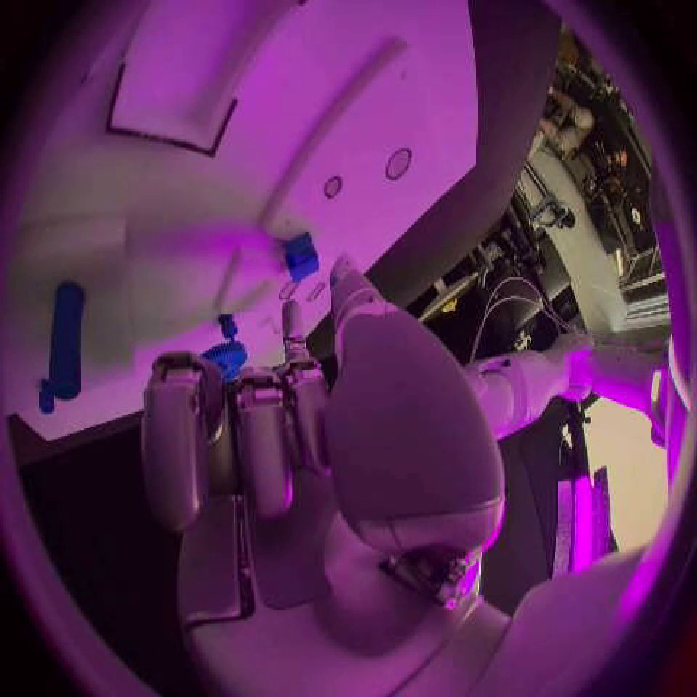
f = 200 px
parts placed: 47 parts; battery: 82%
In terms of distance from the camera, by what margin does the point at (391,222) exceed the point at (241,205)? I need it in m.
0.09
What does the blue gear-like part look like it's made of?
Plastic, by the look of it.
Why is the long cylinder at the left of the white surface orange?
It's not orange, that cylinder is blue.
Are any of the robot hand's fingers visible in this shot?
Yes, several of the robot hand's fingers are in view.
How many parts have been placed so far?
47 parts have been placed so far.
